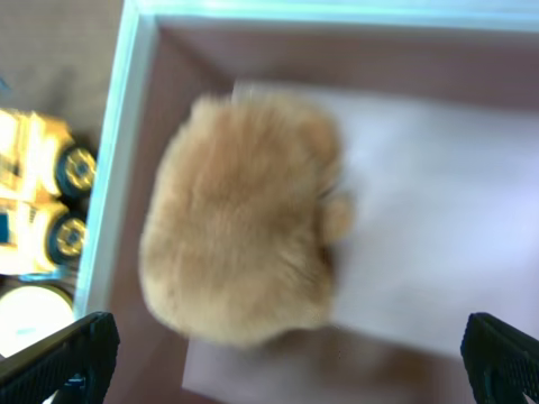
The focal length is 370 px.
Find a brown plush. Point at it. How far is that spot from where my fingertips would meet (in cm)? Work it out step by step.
Where the fingertips would meet: at (283, 334), depth ≈ 9.5 cm
Brown plush: at (246, 213), depth ≈ 13.0 cm
Forward = object depth - fingertip depth = 13.0 - 9.5 = 3.5 cm
Right of the fingertips ≈ -1.3 cm
Down from the fingertips ≈ -3.0 cm
Distance = √(forward² + right² + down²) = √(3.5² + (-1.3)² + (-3.0)²) = 4.8 cm
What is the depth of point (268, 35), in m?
0.134
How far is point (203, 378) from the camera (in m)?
0.220
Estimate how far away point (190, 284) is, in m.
0.135
